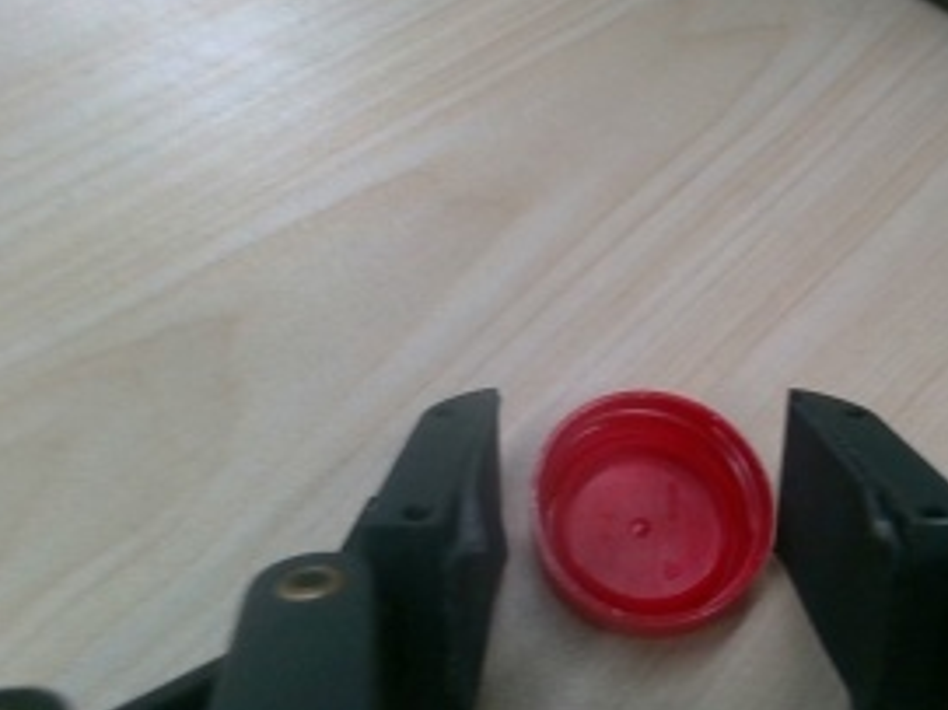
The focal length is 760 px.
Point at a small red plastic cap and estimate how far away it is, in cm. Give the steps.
Position in the image: (648, 480)
Endpoints: (654, 393), (654, 631)
Span in the image = 631 - 393 = 238 px
True span ~ 3.3 cm
Distance from the camera = focal length * true span / span in the image = 760 * 3.3 / 238 = 10.5 cm
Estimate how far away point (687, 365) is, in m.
0.126
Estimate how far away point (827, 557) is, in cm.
8.3
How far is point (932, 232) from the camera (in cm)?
14.3
